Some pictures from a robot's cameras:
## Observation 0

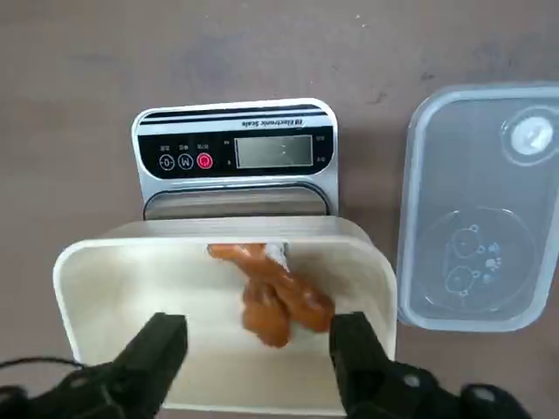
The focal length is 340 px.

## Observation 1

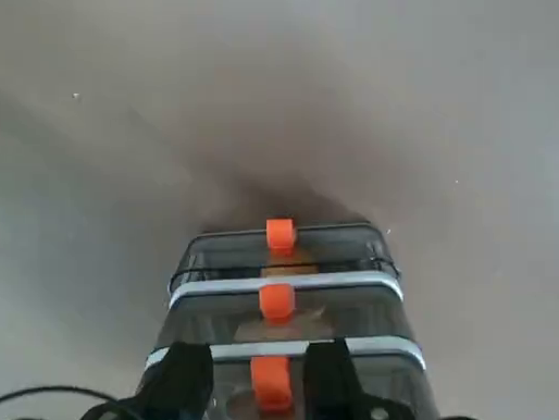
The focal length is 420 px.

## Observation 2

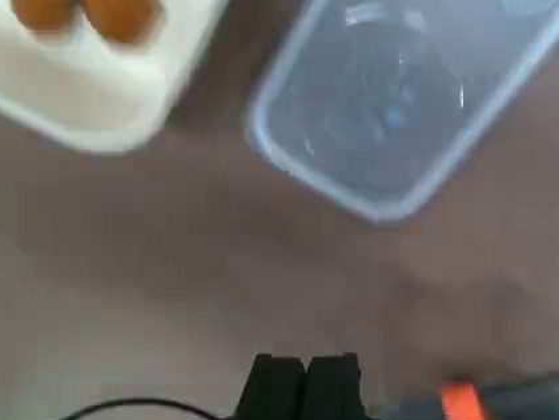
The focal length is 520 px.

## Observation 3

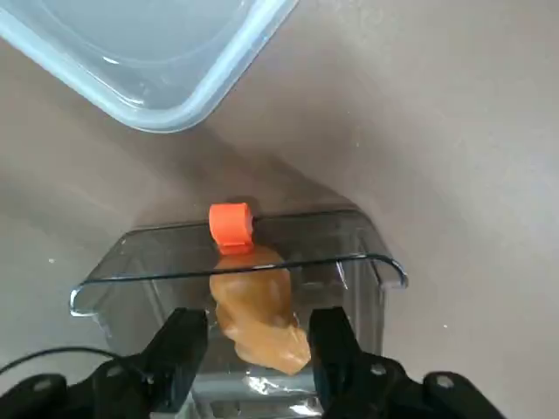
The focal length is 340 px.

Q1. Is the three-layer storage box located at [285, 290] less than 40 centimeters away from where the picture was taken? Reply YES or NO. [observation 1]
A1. YES

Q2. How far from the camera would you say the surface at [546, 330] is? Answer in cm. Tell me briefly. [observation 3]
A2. Estimated at 20.1 centimeters.

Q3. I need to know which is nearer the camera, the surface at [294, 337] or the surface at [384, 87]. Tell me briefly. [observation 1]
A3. Closer: the surface at [294, 337]

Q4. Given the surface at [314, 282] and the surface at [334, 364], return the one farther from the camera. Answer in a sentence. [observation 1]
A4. The more distant is the surface at [314, 282].

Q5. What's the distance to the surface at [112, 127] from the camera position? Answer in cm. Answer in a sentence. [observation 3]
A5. The depth is 14.5 centimeters.

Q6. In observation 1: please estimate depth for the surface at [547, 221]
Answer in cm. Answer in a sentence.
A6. I'd estimate 26.5 centimeters.

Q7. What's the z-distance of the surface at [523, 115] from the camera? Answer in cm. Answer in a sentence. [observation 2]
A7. It's about 27.0 centimeters away.

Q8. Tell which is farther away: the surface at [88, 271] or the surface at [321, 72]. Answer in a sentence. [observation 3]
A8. The surface at [88, 271] is deeper.

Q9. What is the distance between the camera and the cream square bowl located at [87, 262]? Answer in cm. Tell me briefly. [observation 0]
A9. 20.7 centimeters, roughly.

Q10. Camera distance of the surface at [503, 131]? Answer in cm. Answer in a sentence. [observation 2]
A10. It's 27.6 centimeters away.

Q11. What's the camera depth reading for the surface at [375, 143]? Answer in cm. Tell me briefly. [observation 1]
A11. 24.6 centimeters from the camera.

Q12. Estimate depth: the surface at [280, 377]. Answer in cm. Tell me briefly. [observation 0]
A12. 23.0 centimeters from the camera.

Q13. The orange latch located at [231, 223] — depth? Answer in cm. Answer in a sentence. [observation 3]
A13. It's 13.5 centimeters away.

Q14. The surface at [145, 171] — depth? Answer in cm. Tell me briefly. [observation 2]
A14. Depth: 32.5 centimeters.

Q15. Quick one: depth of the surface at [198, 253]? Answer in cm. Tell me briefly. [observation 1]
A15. Around 26.2 centimeters.

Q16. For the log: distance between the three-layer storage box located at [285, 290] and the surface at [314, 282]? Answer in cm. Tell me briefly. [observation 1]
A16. 2.4 centimeters

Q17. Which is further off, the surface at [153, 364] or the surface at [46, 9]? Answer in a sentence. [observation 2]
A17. The farther one is the surface at [153, 364].

